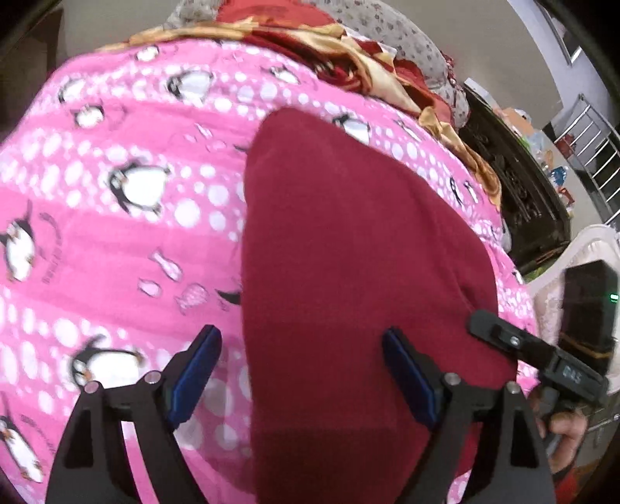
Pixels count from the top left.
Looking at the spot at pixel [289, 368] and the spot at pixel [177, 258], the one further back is the spot at pixel [177, 258].
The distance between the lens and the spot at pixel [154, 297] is 12.0 cm.
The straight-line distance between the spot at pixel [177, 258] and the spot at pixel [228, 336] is 5.9 cm.
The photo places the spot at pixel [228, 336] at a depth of 13.1 cm.
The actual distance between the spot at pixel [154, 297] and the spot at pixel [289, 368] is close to 9.0 cm.
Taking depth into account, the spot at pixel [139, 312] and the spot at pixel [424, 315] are 16.3 cm apart.
